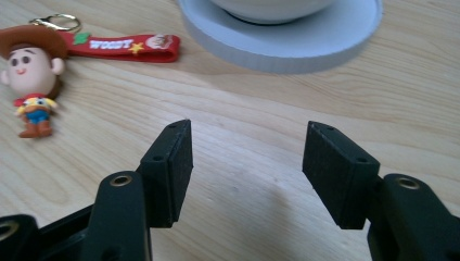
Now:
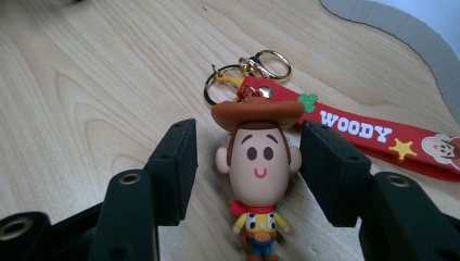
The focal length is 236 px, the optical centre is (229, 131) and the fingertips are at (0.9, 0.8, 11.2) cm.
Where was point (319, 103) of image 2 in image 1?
[91, 37]
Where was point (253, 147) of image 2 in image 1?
[15, 58]
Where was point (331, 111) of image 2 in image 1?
[98, 39]
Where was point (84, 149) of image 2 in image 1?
out of view
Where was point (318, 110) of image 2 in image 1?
[89, 40]
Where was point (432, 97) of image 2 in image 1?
[175, 22]
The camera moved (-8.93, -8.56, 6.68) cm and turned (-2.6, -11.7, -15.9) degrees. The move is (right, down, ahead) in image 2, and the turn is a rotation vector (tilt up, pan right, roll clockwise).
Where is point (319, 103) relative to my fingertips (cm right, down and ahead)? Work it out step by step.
In image 1: (91, 37)
Lens distortion: small
With the camera's turn undone = (91, 37) rotated by (2.6, 11.7, 15.9) degrees = (176, 6)
Shift in x = 176 - 319 = -143 px
Pixels from centre = 176 - 229 = -53 px
Depth = (focal length × move right - pixels from centre × move ahead) / shift = (236 × (-8.93) - (-53) × 6.68) / (-143) = (-2107.48 - (-354.04)) / (-143) = -1753.44 / (-143) = 12.3 cm
Right of the camera = (x - centre x) × depth / focal length = (319 - 229) × 12.3 / 236 = 4.7 cm
Down from the camera = (y - centre y) × depth / focal length = (103 - 131) × 12.3 / 236 = -1.5 cm
From the fingertips = (right, down, depth) - fingertips = (4.7, -1.5, 12.3) - (0.9, 0.8, 11.2) = (3.8, -2.3, 1.1) cm
Between the fingers? no
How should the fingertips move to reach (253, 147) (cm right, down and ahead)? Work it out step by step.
In image 1: (15, 58)
Lens distortion: small
With the camera's turn undone = (15, 58) rotated by (2.6, 11.7, 15.9) degrees = (111, 13)
Shift in x = 111 - 253 = -142 px
Pixels from centre = 111 - 229 = -118 px
Depth = (focal length × move right - pixels from centre × move ahead) / shift = (236 × (-8.93) - (-118) × 6.68) / (-142) = (-2107.48 - (-788.24)) / (-142) = -1319.24 / (-142) = 9.3 cm
Right of the camera = (x - centre x) × depth / focal length = (253 - 229) × 9.3 / 236 = 0.9 cm
Down from the camera = (y - centre y) × depth / focal length = (147 - 131) × 9.3 / 236 = 0.6 cm
From the fingertips = (right, down, depth) - fingertips = (0.9, 0.6, 9.3) - (0.9, 0.8, 11.2) = (0.0, -0.2, -1.9) cm
Between the fingers? yes
